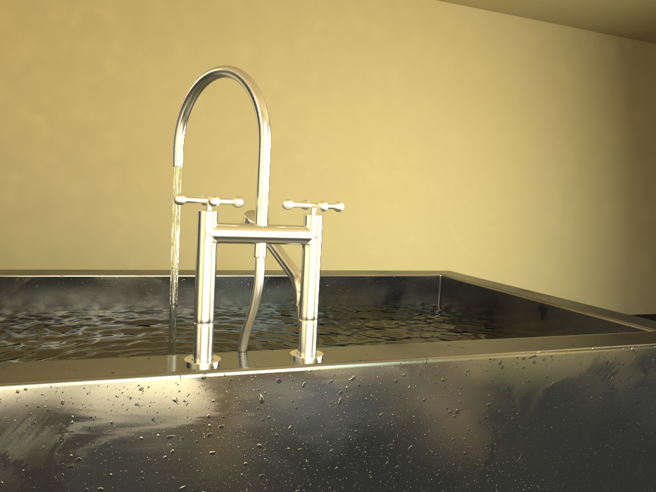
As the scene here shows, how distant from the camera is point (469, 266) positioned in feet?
16.2

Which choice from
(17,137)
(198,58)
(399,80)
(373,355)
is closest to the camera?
(373,355)

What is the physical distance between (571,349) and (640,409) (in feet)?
0.74

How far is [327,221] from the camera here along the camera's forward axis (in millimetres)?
4447

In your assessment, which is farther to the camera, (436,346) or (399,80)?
(399,80)

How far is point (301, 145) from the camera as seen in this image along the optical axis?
170 inches

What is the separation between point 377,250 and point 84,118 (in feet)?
7.76

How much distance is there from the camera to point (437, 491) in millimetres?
957

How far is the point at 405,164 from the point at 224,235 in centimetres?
395

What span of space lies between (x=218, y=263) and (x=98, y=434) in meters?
3.45

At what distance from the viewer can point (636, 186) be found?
5.56 metres

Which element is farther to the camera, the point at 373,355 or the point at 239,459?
the point at 373,355

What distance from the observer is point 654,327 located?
50.5 inches

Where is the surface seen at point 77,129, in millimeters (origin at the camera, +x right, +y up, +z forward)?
(-1660, 718, 3769)

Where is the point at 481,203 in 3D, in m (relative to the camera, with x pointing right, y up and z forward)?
(1.34, 0.30, 4.94)

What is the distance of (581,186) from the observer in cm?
532

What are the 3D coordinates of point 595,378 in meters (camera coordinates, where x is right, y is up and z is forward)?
(0.50, -0.26, 1.06)

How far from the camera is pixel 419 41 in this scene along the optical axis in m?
4.61

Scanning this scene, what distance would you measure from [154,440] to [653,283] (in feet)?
20.0

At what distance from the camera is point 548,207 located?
5204 millimetres

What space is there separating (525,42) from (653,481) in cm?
454

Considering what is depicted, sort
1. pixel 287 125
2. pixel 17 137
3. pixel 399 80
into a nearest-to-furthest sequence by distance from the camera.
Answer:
pixel 17 137 < pixel 287 125 < pixel 399 80

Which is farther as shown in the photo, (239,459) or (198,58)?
(198,58)
